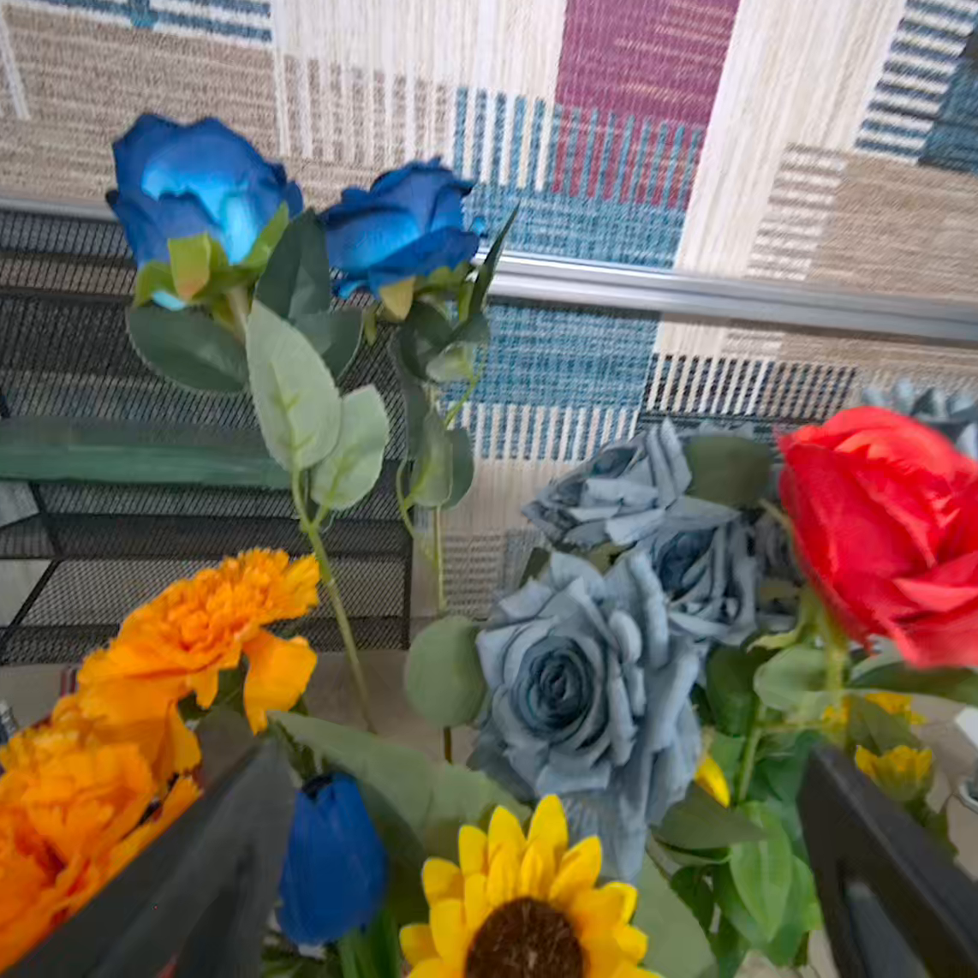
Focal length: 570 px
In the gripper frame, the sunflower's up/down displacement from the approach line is ten centimetres down.
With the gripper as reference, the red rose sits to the right.
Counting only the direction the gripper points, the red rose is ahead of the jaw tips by seven centimetres.
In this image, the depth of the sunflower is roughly seventeen centimetres.
